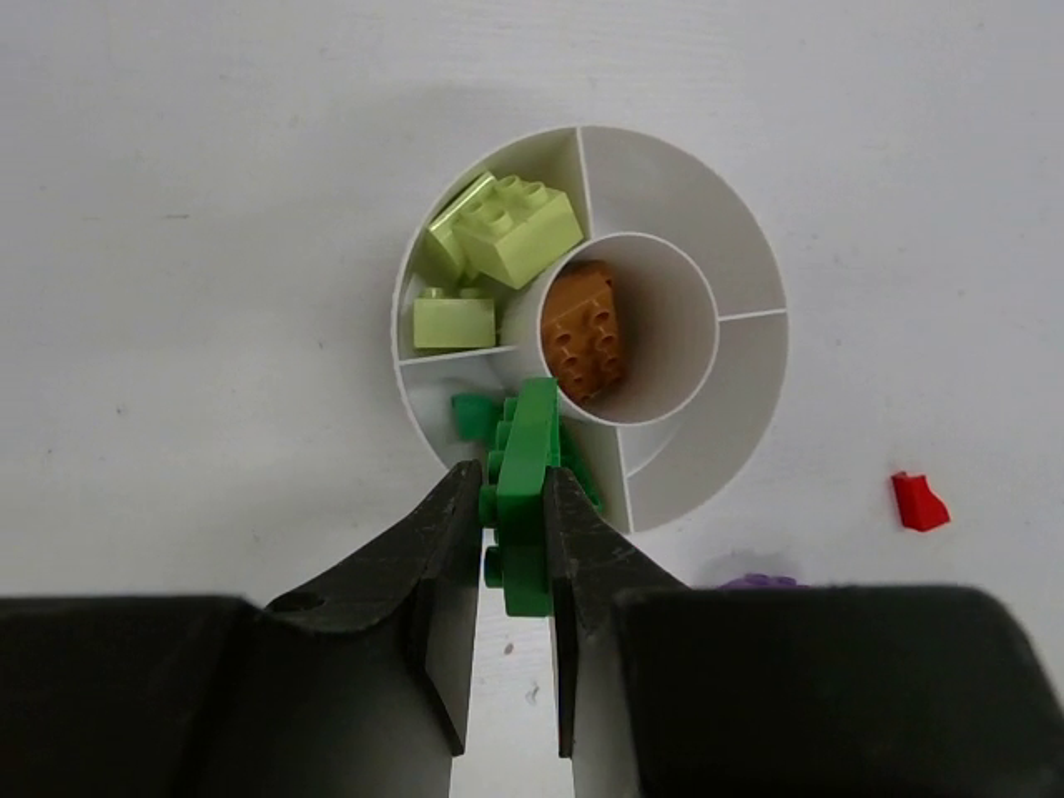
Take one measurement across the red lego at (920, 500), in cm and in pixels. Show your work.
Physical span ≈ 3.2 cm
Endpoints: (914, 475), (928, 530)
Span in pixels = sqrt((928 - 914)^2 + (530 - 475)^2) = 57 px
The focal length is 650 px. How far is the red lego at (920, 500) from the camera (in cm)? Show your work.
Distance from the camera = focal length * physical span / span in pixels = 650 * 3.2 / 57 = 36.5 cm
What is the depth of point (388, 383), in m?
0.307
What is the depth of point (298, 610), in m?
0.071
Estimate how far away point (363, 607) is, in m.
0.071
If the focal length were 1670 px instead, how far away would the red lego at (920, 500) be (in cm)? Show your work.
Distance from the camera = focal length * physical span / span in pixels = 1670 * 3.2 / 57 = 93.8 cm
